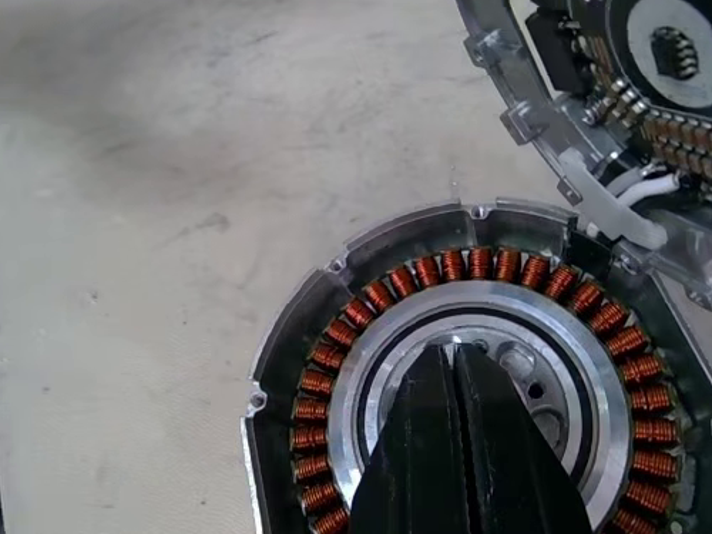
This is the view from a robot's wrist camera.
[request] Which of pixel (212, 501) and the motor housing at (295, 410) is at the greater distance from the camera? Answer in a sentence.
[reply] Pixel (212, 501) sits farther back.
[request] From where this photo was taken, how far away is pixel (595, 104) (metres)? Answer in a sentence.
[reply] It's about 0.089 metres away.
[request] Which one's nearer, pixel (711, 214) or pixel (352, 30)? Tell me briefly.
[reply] Pixel (711, 214), I think.
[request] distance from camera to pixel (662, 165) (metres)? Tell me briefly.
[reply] 0.086 metres, roughly.
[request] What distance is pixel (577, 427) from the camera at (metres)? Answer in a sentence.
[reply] I'd estimate 0.101 metres.
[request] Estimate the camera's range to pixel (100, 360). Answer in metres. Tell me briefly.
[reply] Roughly 0.168 metres from the viewpoint.
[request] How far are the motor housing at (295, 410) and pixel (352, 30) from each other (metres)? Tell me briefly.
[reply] Around 0.152 metres, point to point.
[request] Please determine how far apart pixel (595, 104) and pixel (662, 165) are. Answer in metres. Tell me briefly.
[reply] About 0.014 metres, straight-line.
